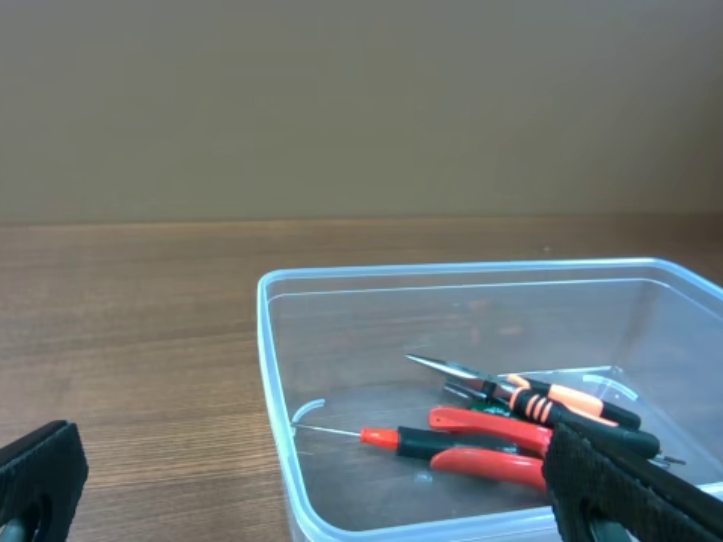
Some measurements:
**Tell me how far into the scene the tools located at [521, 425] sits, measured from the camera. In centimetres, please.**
32.4 cm.

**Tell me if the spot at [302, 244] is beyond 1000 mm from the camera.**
No.

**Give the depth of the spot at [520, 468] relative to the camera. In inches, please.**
11.6 in.

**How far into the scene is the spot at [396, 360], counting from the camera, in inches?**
14.5 in.

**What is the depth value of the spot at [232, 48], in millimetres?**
518 mm.

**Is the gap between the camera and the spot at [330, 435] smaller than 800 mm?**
Yes.

